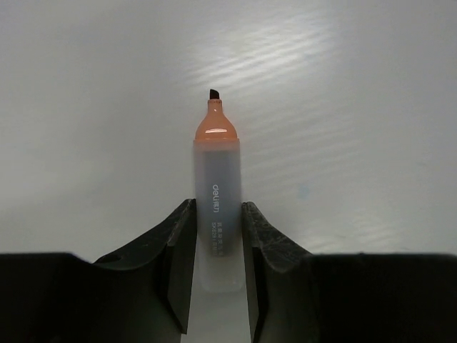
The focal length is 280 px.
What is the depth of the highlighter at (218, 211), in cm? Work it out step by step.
Physical size ≈ 10.5 cm
Edge pixels: (214, 90), (221, 291)
Apparent size = sqrt((221 - 214)^2 + (291 - 90)^2) = 201 px
Distance from the camera = focal length * physical size / apparent size = 280 * 10.5 / 201 = 14.6 cm
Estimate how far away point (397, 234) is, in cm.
14.8
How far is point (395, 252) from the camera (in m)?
0.148
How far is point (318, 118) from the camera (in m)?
0.145
